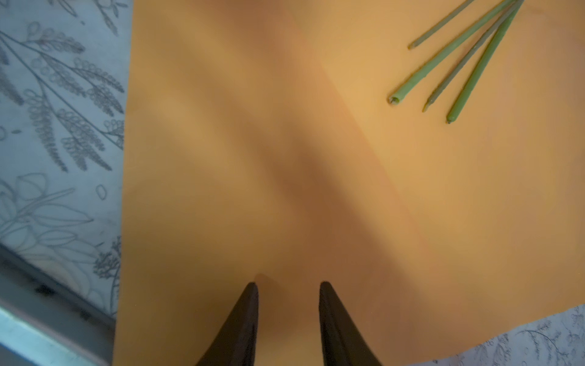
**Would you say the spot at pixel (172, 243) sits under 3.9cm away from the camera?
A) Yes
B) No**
B

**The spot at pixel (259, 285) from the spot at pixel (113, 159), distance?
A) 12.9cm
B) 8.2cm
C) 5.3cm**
B

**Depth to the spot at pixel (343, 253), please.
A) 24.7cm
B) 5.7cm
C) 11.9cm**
C

